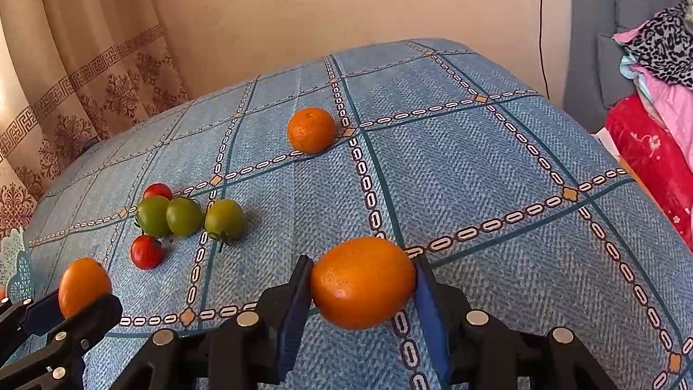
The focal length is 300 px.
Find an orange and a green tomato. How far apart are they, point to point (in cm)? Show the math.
Orange: pixel (361, 282), depth ≈ 9.8 cm
Green tomato: pixel (183, 214), depth ≈ 18.6 cm
Offset in the image plane ≈ 13.1 cm
Depth offset = 18.6 − 9.8 = 8.8 cm
Straight-line distance = √(offset in the image plane² + depth offset²) = √(13.1² + 8.8²) = 15.8 cm
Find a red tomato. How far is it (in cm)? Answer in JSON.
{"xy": [146, 252], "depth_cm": 16.8}
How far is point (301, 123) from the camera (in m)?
0.22
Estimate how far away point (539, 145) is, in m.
0.19
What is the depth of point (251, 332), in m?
0.07
